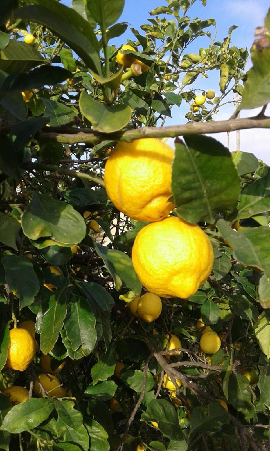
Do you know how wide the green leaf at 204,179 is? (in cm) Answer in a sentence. My estimate is 5.7 cm.
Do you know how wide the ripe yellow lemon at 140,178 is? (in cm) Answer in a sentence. My estimate is 7.6 cm.
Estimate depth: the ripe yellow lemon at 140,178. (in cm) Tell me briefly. Approximately 42.5 cm.
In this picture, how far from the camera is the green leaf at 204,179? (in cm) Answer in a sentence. I'd estimate 39.8 cm.
